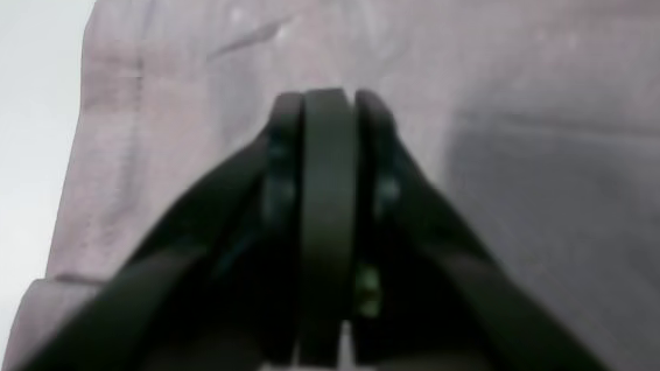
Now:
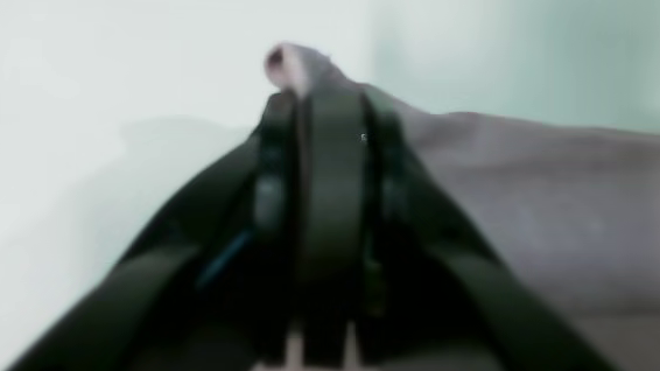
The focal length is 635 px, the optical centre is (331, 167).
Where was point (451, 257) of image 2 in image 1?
on the gripper
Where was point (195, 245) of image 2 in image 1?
on the gripper
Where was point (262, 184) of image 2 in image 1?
on the gripper
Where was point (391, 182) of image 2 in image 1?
on the gripper
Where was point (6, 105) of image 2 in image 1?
out of view
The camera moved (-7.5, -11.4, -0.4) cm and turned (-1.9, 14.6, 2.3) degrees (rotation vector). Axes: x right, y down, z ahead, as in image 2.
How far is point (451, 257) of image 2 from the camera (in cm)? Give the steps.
Same point in image 1: it moves with the camera, so can't triangulate
Depth ≈ 8.1 cm
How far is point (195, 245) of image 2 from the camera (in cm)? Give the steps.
Same point in image 1: it moves with the camera, so can't triangulate
Depth ≈ 8.3 cm
